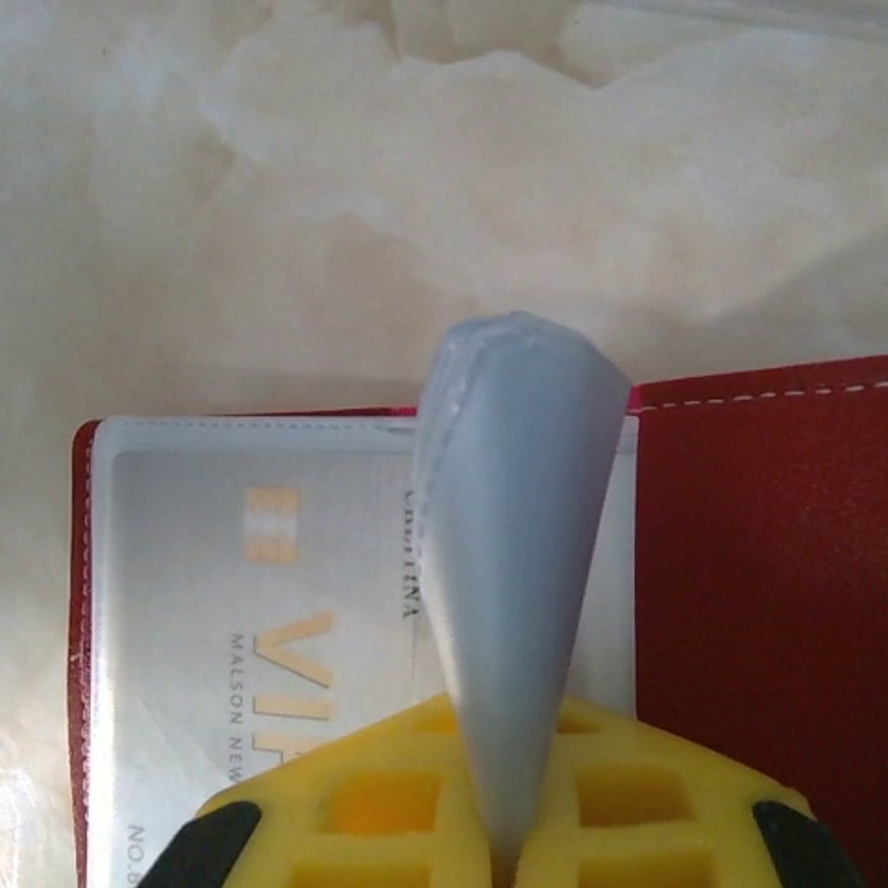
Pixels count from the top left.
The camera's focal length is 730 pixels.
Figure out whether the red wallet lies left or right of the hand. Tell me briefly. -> Pretty sure it's right.
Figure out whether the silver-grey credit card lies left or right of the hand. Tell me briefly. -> Pretty sure it's left.
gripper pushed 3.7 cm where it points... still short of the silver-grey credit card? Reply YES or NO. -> NO
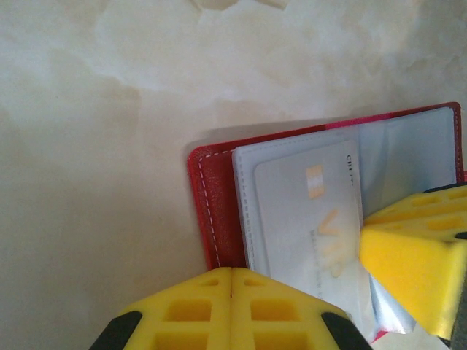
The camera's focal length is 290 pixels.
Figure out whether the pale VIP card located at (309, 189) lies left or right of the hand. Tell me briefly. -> Pretty sure it's right.
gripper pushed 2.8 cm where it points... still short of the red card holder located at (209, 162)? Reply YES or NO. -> NO
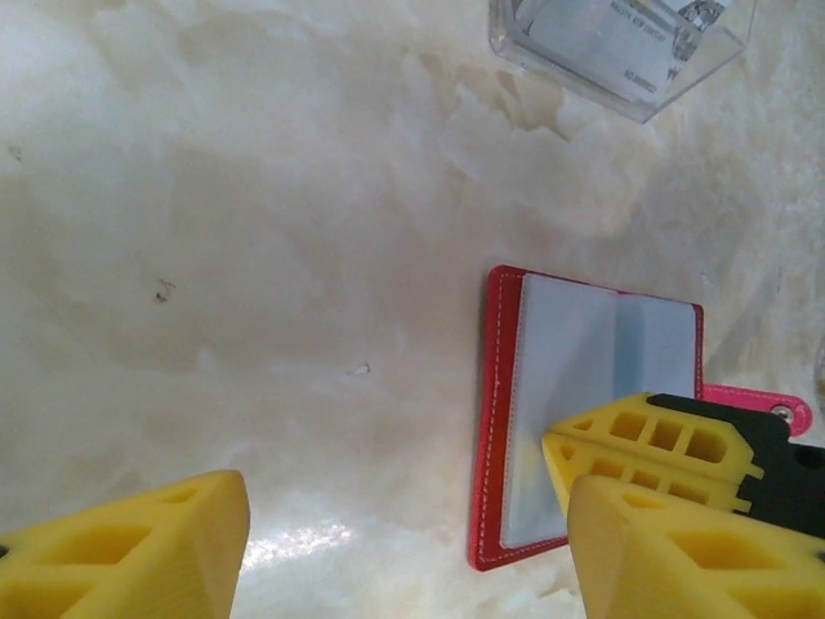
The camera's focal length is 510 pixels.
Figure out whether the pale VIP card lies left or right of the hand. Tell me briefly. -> Pretty sure it's right.
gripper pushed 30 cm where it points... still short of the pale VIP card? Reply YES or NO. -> NO
